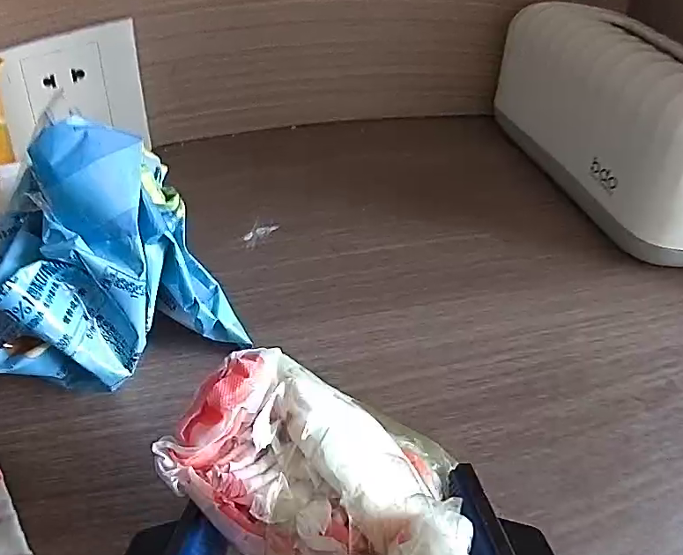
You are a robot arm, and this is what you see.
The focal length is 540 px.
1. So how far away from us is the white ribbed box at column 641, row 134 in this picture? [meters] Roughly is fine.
Estimated at 0.21 m.
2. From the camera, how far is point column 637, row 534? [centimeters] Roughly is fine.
14 cm or so.
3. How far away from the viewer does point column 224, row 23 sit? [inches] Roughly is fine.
11 in or so.
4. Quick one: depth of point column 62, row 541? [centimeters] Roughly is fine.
That's 13 cm.
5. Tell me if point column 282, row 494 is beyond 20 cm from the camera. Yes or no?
No
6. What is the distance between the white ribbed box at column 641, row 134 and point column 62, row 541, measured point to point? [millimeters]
They're about 276 mm apart.
